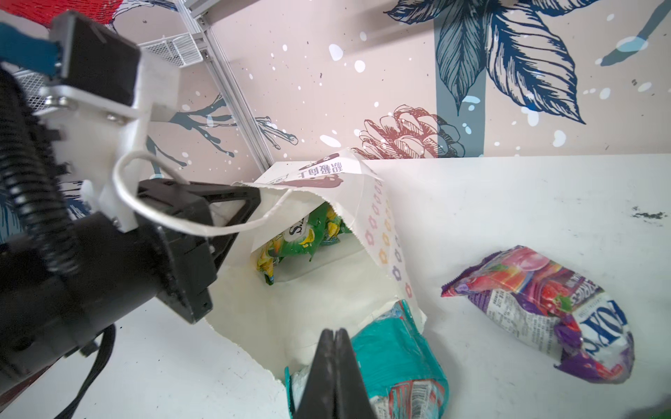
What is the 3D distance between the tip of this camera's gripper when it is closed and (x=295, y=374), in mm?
226

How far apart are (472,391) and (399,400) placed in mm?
85

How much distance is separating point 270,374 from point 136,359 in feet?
0.832

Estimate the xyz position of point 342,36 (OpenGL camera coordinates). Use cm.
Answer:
(1.8, 33.3, -49.1)

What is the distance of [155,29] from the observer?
1.794 feet

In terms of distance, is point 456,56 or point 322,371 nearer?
point 322,371

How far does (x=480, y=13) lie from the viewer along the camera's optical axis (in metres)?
0.378

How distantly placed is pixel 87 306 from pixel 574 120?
0.622 meters

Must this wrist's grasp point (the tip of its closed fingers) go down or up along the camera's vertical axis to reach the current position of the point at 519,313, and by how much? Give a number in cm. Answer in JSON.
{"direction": "down", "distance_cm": 3.8}

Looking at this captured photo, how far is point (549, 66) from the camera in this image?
1.228 feet

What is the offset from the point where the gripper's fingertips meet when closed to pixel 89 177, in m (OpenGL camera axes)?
(-0.122, 0.064, -0.022)

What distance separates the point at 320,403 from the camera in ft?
0.200

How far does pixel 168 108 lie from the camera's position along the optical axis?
13.0 centimetres

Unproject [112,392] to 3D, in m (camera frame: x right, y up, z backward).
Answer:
(-0.311, -0.243, -0.329)

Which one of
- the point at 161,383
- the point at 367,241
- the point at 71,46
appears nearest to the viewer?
the point at 71,46

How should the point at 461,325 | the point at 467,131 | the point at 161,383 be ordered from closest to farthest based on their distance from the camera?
the point at 461,325 → the point at 161,383 → the point at 467,131

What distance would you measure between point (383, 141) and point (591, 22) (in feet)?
1.182

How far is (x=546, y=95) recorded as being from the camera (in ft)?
1.296

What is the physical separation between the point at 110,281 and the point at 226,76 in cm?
69.0

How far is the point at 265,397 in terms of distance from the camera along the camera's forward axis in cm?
26.8

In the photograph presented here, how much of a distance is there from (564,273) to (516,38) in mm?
358

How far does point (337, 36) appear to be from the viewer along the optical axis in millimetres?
496

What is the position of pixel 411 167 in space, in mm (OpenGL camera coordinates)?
(175, 82, -524)

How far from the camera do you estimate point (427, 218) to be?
0.398 meters

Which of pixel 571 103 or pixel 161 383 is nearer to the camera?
pixel 161 383

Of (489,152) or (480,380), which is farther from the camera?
(489,152)

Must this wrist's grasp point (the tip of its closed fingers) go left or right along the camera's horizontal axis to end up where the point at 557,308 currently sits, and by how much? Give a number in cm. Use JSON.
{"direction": "right", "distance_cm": 17.1}
